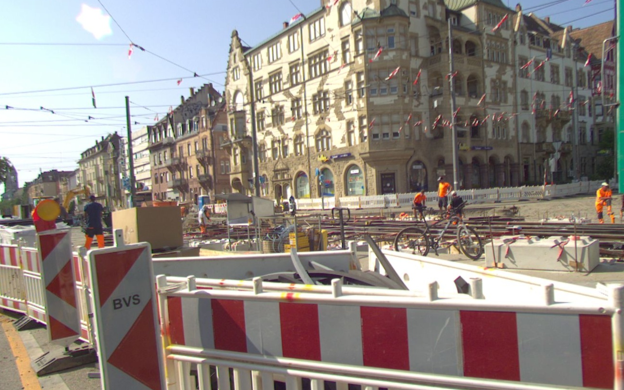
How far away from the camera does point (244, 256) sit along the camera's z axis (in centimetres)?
1118

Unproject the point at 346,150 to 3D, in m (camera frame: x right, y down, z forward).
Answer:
(3.20, -4.00, 43.83)

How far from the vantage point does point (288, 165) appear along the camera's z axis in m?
52.0

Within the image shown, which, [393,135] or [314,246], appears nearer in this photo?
[314,246]

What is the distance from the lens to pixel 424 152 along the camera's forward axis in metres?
42.5

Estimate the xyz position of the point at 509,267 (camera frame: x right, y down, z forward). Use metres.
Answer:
(3.12, 1.10, 7.45)

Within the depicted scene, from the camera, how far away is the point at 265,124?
55584mm

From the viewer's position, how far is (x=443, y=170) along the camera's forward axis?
44774 millimetres

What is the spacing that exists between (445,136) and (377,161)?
6.62 metres

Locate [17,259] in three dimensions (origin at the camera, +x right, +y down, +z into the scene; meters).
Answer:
(-3.87, 0.82, 6.29)

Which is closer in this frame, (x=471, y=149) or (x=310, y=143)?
(x=471, y=149)

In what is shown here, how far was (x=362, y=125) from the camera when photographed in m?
40.9

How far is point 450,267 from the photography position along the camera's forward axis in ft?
25.1

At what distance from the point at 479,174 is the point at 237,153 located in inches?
1123

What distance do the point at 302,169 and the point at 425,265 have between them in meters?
42.1

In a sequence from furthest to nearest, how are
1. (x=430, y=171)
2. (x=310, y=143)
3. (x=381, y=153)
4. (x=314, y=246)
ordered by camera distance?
(x=310, y=143) > (x=430, y=171) > (x=381, y=153) > (x=314, y=246)

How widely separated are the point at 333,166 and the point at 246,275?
3781cm

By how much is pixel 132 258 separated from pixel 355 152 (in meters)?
32.1

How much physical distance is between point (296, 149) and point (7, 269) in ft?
147

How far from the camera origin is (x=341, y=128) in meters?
44.4

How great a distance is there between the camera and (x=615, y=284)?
461 centimetres

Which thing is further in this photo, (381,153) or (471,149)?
(471,149)

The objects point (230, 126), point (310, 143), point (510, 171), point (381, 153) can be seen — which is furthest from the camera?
point (230, 126)
